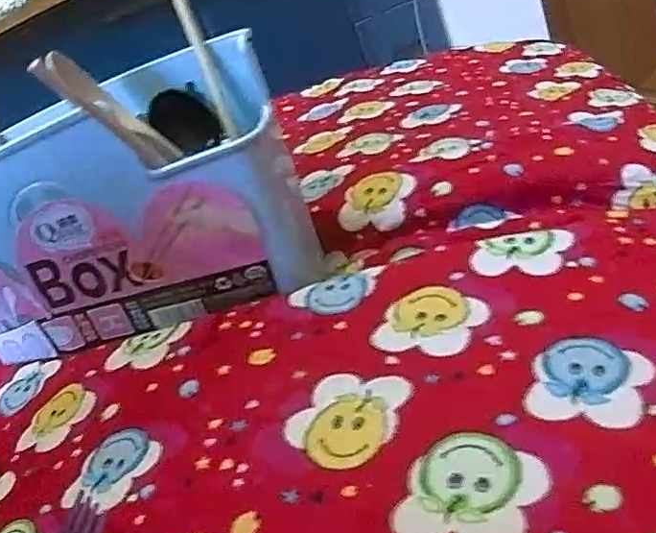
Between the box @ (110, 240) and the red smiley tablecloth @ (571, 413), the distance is 19.1 cm.
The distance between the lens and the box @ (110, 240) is 24.1 cm.
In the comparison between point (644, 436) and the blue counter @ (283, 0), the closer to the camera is point (644, 436).
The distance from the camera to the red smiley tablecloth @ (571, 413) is 14.8 cm.
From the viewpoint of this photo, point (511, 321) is 18.8 cm away.
